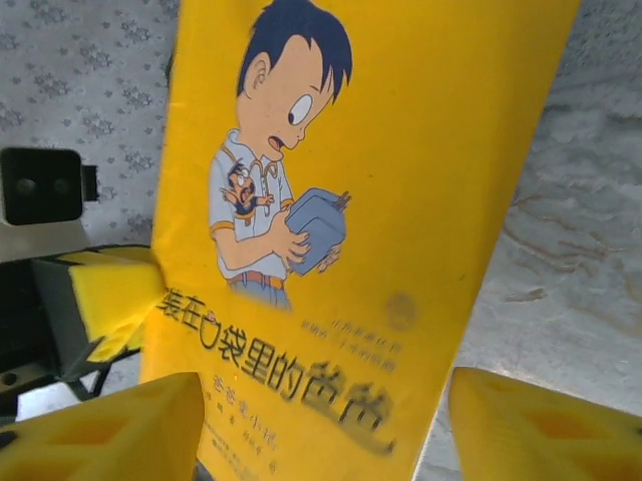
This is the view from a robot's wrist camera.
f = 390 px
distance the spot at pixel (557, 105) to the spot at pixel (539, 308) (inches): 4.2
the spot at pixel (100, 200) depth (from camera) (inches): 27.4
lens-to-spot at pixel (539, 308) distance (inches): 8.3
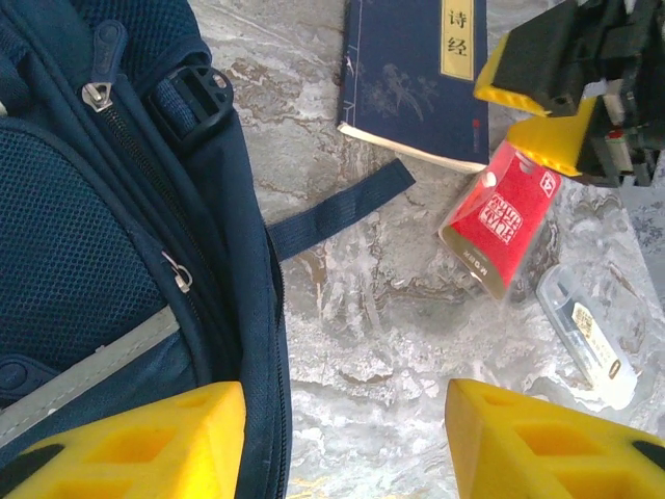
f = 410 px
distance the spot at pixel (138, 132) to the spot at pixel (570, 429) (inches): 7.4
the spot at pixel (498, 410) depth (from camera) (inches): 2.9
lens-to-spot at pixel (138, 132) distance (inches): 7.1
